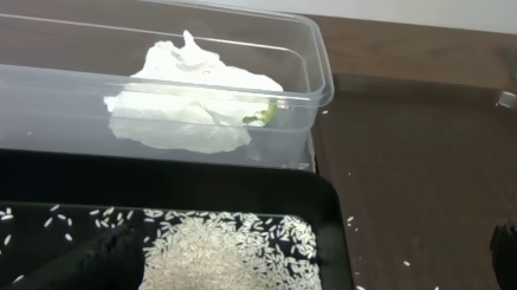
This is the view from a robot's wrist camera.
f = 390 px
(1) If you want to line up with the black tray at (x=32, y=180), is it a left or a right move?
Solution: Left, judging by the image.
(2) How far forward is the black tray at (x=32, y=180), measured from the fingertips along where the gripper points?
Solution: 13.3cm.
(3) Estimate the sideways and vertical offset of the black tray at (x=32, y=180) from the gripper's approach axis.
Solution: It's 18.6cm left and 8.1cm down.
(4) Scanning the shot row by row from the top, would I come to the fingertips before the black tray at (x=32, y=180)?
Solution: No.
